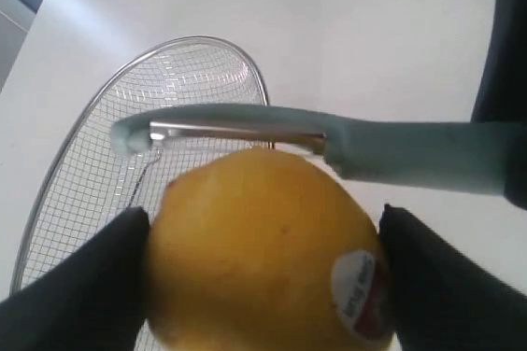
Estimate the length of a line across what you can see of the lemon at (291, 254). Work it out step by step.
Physical span: about 5.1 cm
Opposite edges: (147, 254), (382, 254)
Apparent span = 382 - 147 = 235 px
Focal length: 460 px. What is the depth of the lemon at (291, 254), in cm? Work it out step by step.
Depth = focal length * physical span / apparent span = 460 * 5.1 / 235 = 10.0 cm
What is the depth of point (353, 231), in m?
0.098
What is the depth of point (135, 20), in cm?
56.4
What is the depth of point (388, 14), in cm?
37.6
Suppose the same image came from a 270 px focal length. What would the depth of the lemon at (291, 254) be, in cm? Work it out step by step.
Depth = focal length * physical span / apparent span = 270 * 5.1 / 235 = 5.9 cm
